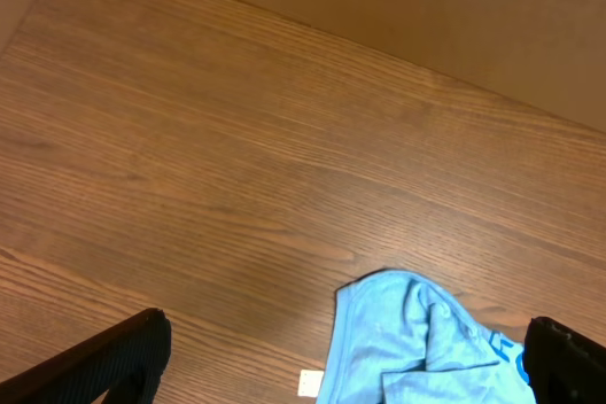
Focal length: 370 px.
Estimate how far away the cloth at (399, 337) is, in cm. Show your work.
Real size ≈ 19.7 cm
Edge pixels: (333, 337), (506, 337)
Size in the image = 506 - 333 = 173 px
Depth = focal length · real size / size in the image = 370 · 19.7 / 173 = 42.1 cm
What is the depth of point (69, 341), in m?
0.386
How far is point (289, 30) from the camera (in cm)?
47.4
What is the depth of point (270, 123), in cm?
44.9
